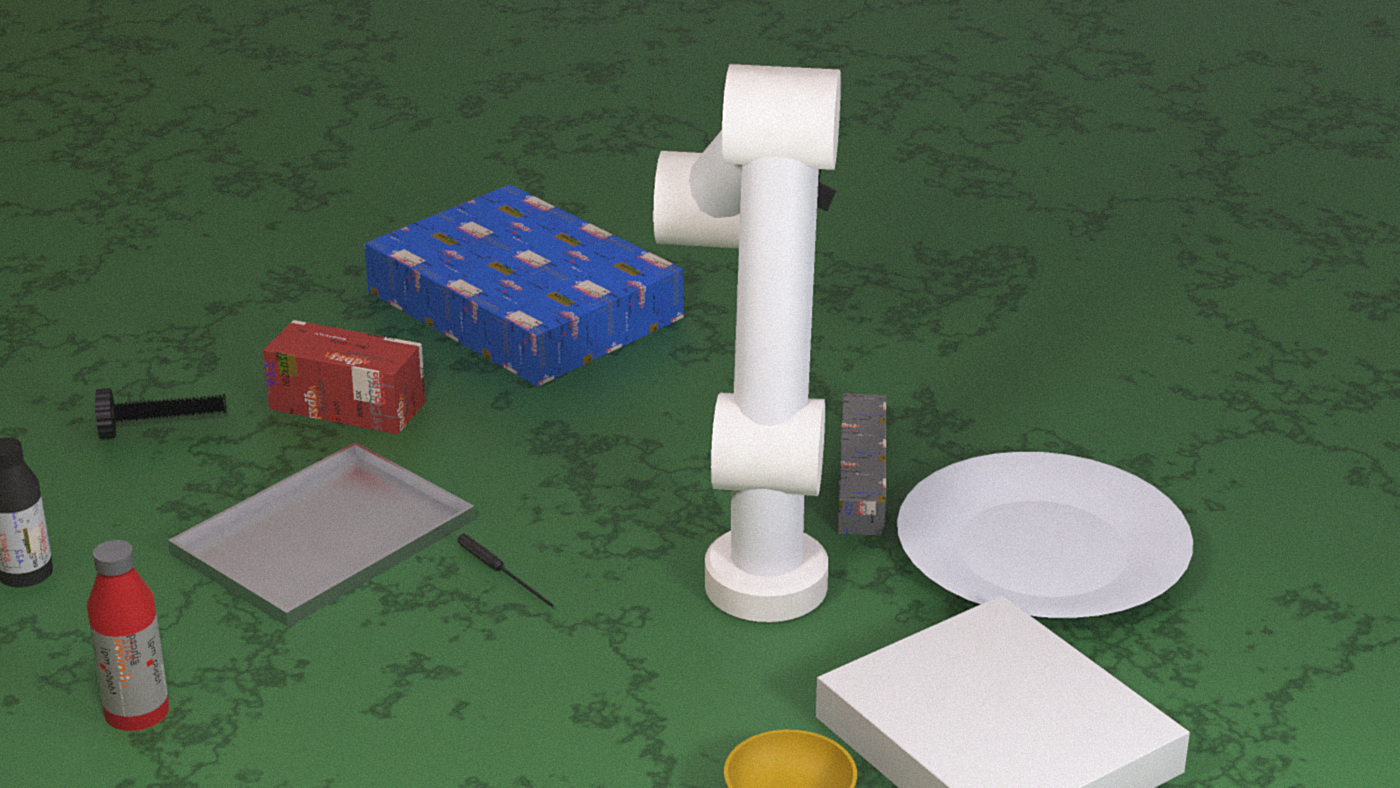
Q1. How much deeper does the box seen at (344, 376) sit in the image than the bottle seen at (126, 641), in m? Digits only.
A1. 0.42

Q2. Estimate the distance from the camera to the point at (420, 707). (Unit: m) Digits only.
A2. 1.95

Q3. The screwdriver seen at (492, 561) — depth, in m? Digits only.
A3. 2.11

